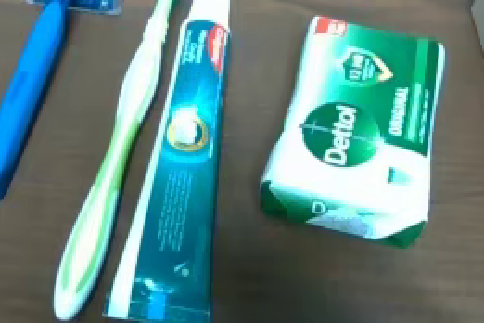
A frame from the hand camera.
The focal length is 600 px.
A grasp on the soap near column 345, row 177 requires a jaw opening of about 5.2 cm.
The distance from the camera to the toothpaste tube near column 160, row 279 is 19.9 cm.
